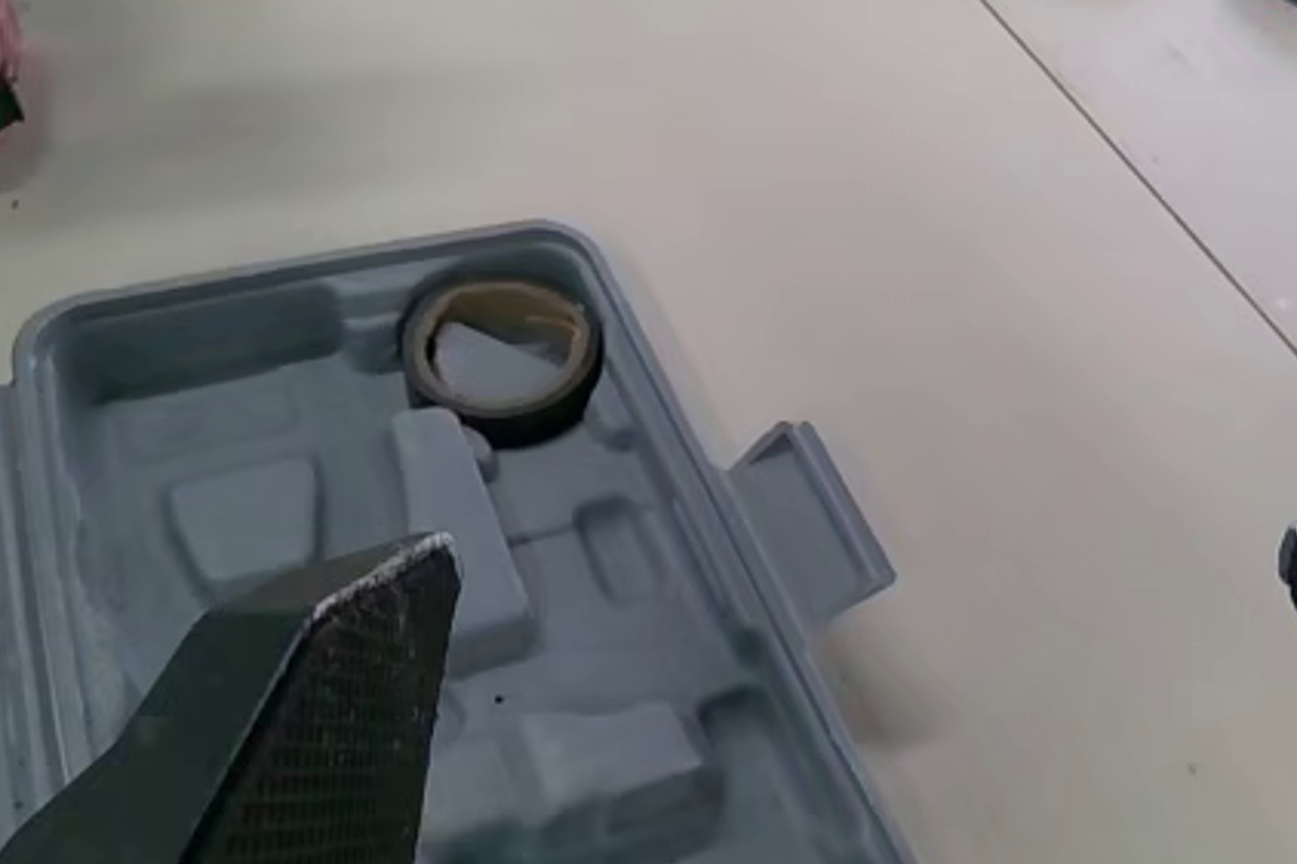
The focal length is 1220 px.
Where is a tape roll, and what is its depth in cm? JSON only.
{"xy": [511, 309], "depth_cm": 27.3}
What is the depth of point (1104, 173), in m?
0.366
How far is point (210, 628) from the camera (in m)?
0.075
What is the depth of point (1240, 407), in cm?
31.3
